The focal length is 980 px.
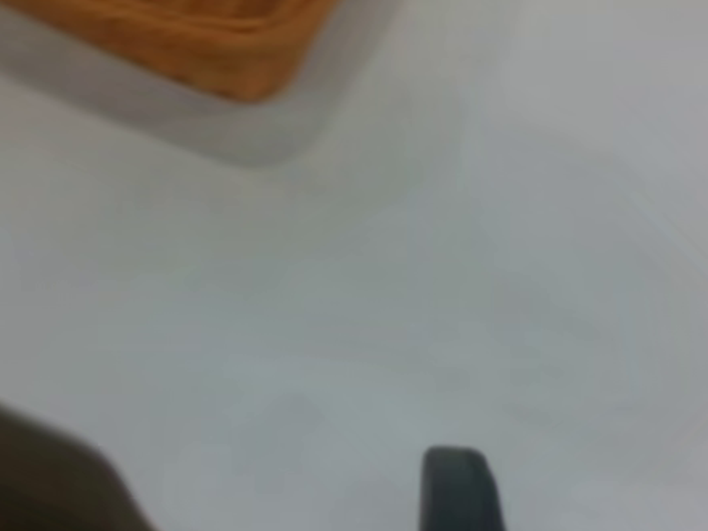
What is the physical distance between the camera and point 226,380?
1.434 ft

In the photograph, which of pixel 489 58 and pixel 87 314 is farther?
pixel 489 58

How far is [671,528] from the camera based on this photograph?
16.69 inches

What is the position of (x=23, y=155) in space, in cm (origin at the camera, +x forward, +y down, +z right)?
(48.1, -5.5, -16.5)

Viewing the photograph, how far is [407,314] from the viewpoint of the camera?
18.06 inches

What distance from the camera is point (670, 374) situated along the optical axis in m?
0.455

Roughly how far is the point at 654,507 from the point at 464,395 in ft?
0.299

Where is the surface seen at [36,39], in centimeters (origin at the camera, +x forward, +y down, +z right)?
(51.3, -12.0, -16.8)

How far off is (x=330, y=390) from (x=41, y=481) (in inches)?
36.72

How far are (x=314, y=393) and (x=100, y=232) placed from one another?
0.131 meters

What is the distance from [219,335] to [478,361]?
0.391 ft

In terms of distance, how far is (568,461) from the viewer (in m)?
0.433

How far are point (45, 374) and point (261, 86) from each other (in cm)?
17.2

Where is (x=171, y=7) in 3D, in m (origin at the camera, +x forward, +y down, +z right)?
(0.512, -0.136, -0.096)

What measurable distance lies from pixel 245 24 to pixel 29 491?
3.278 ft

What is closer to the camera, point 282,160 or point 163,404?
point 163,404

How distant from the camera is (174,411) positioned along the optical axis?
42.9 centimetres

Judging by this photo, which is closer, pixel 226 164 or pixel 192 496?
pixel 192 496

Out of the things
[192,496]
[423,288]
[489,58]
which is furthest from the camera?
[489,58]

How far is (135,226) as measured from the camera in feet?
1.537

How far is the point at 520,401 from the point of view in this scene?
44.4 cm

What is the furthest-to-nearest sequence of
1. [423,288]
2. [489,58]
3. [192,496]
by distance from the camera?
[489,58] > [423,288] > [192,496]

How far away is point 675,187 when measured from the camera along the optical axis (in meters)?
0.501
